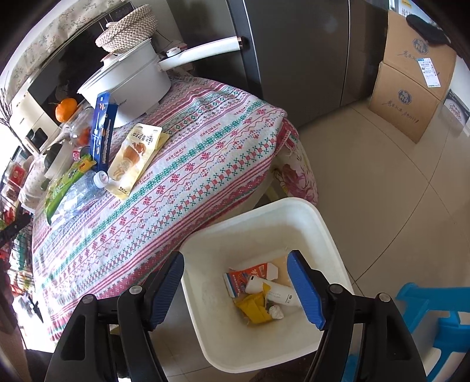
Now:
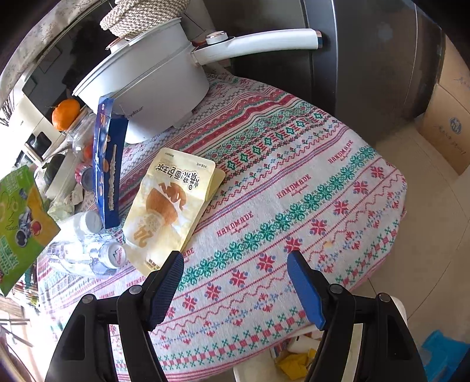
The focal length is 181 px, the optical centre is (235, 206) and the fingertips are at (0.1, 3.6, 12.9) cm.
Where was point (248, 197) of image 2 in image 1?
[184, 139]
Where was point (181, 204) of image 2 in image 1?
[143, 153]
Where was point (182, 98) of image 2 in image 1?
[152, 93]
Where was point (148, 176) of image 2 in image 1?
[127, 139]
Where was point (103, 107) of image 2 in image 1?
[102, 99]
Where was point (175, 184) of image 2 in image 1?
[141, 143]
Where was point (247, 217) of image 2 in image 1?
[182, 149]
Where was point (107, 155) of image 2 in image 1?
[104, 126]
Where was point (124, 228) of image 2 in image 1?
[109, 171]
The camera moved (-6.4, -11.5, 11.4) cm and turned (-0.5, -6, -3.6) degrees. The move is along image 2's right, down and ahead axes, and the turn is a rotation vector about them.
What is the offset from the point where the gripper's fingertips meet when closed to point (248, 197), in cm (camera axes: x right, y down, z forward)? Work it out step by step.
Match in image 1: (184, 139)
Lens distortion: too large to triangulate
Depth by eye ≈ 18.5 cm
Right of the camera = (x − centre x) × depth ÷ focal length = (248 − 235) × 18.5 ÷ 181 = 1.3 cm
Down from the camera = (y − centre y) × depth ÷ focal length = (197 − 206) × 18.5 ÷ 181 = -0.9 cm
Offset = (right, down, depth) − fingertips = (1.3, -0.9, 18.5) − (0.1, 3.6, 12.9) = (1.2, -4.5, 5.6) cm
If I closed now, would that point be between the fingertips? no
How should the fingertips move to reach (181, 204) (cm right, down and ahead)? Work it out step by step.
Match in image 1: (143, 153)
Lens distortion: too large to triangulate
Depth by eye ≈ 19.1 cm
Right of the camera ≈ -5.9 cm
Down from the camera ≈ -0.2 cm
Offset = (right, down, depth) − fingertips = (-5.9, -0.2, 19.1) − (0.1, 3.6, 12.9) = (-6.0, -3.8, 6.2) cm
If I closed now, would that point be between the fingertips? no
